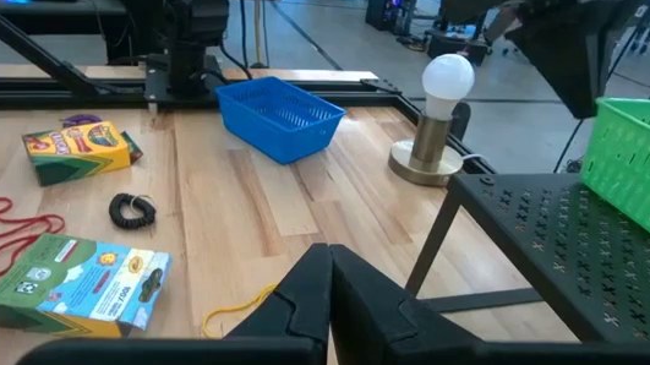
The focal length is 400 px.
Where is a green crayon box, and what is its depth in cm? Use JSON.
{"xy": [81, 288], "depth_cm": 28.9}
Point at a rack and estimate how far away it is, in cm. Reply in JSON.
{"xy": [557, 256], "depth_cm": 20.8}
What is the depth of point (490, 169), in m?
0.536
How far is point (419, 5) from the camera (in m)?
4.647
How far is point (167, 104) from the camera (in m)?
0.592
